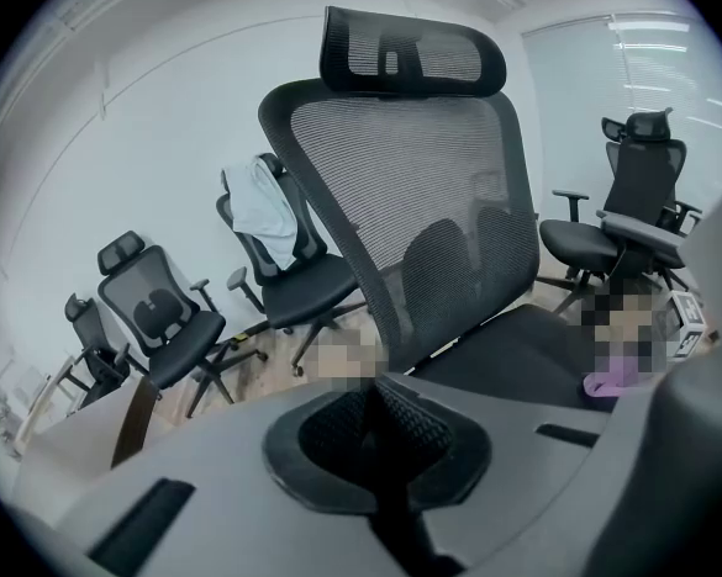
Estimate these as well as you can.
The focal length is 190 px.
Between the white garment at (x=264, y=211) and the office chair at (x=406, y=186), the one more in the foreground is the office chair.
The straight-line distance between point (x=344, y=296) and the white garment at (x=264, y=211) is 64.3 cm.
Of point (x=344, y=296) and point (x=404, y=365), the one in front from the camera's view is point (x=404, y=365).
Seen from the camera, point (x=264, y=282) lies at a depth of 103.6 cm.
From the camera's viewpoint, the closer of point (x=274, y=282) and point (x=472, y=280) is point (x=472, y=280).
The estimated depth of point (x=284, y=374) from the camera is 101.8 cm.
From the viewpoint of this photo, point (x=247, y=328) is 135.1 cm away.
